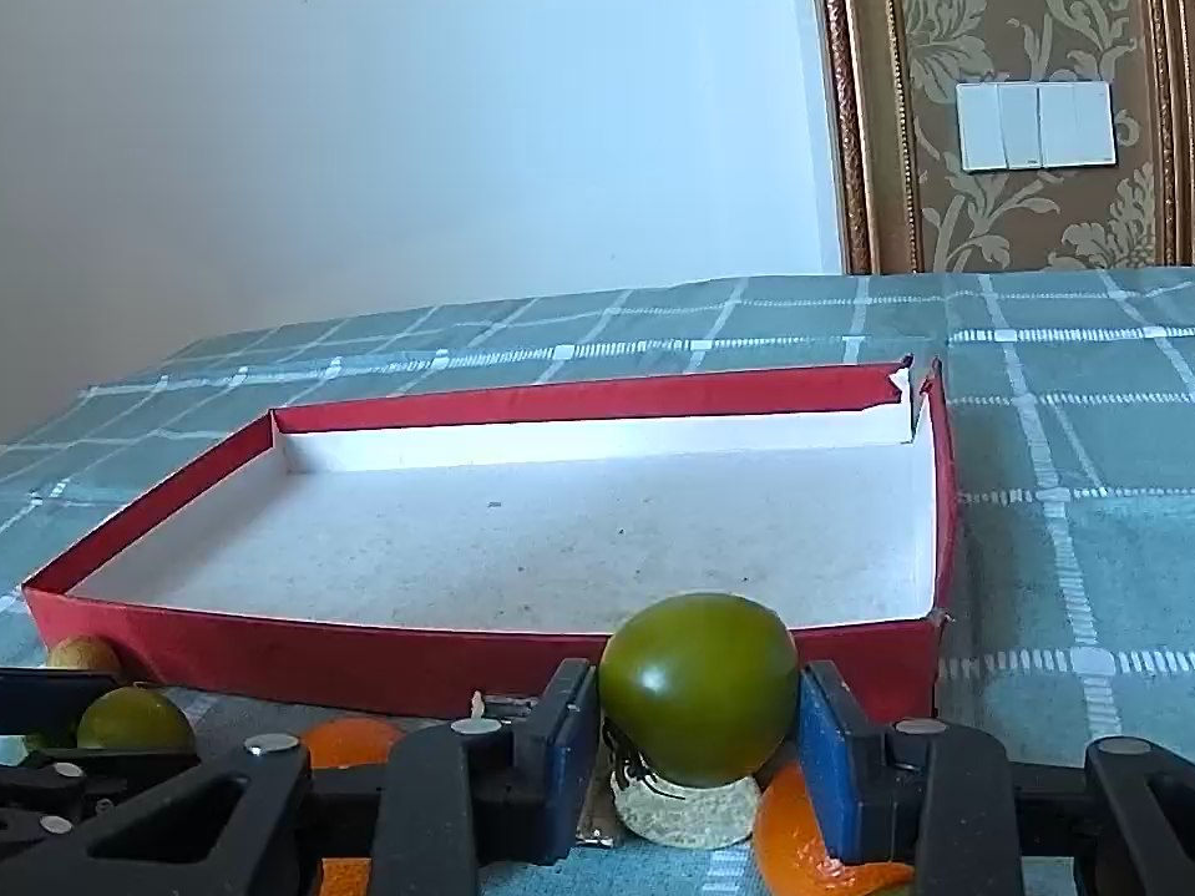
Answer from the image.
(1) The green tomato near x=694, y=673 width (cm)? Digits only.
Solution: 2.9
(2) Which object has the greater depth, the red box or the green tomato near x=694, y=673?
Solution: red box
